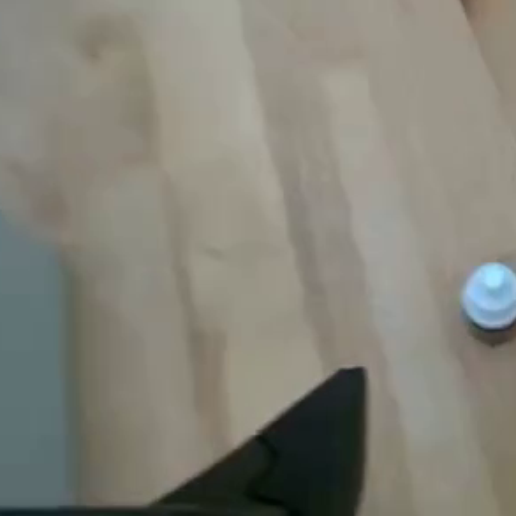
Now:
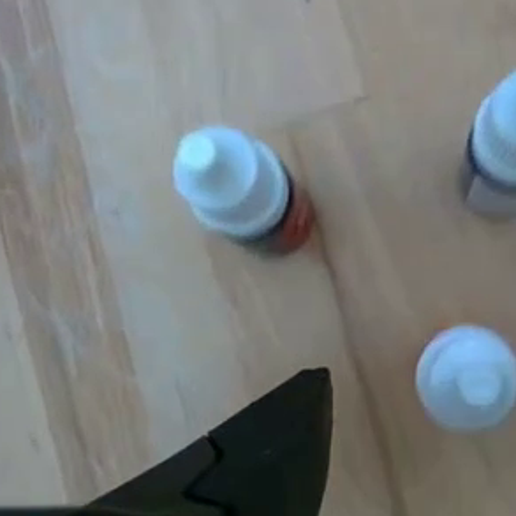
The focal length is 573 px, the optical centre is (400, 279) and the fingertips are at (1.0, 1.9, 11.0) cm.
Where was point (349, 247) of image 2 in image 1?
out of view
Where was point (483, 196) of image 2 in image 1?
out of view
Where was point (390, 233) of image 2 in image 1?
out of view
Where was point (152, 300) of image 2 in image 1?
[413, 373]
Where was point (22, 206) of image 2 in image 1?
[325, 309]
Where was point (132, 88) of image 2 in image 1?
[396, 234]
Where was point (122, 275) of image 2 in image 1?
[392, 356]
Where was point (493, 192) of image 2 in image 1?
out of view
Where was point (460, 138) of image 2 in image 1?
out of view
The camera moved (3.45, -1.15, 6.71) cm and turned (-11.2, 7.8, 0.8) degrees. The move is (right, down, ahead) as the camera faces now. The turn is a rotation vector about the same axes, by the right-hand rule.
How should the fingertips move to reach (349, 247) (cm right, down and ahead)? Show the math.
Same point in image 1: out of view, so can't triangulate
Depth ~ 13.2 cm
Right of the camera = (x - centre x) * depth / focal length = (349 - 400) * 13.2 / 573 = -1.2 cm
Down from the camera = (y - centre y) * depth / focal length = (247 - 279) * 13.2 / 573 = -0.7 cm
Offset = (right, down, depth) - fingertips = (-1.2, -0.7, 13.2) - (1.0, 1.9, 11.0) = (-2.2, -2.6, 2.2) cm
Between the fingers? no
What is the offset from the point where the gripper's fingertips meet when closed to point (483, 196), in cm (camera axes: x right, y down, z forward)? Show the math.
Same point in image 1: out of view, so can't triangulate
Depth ~ 12.0 cm
Right of the camera = (x - centre x) * depth / focal length = (483 - 400) * 12.0 / 573 = 1.7 cm
Down from the camera = (y - centre y) * depth / focal length = (196 - 279) * 12.0 / 573 = -1.7 cm
Offset = (right, down, depth) - fingertips = (1.7, -1.7, 12.0) - (1.0, 1.9, 11.0) = (0.7, -3.6, 1.0) cm
Between the fingers? no
